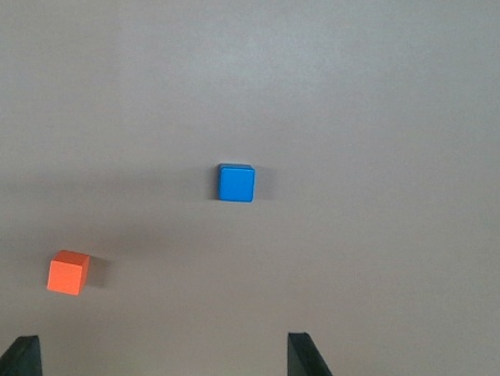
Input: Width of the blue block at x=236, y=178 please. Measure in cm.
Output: 5.2 cm.
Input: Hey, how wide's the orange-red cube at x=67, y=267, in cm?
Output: 5.4 cm.
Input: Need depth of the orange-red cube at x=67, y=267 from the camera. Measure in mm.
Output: 641 mm.
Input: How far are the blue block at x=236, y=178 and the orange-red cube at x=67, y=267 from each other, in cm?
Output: 29.1 cm.
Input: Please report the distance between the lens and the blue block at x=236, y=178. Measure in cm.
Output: 61.0 cm.
